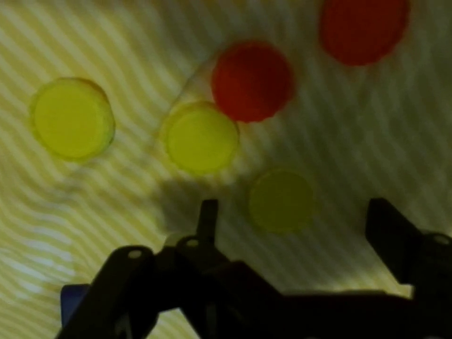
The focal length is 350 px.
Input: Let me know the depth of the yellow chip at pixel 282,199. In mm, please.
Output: About 158 mm
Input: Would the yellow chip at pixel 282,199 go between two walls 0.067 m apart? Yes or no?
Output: Yes
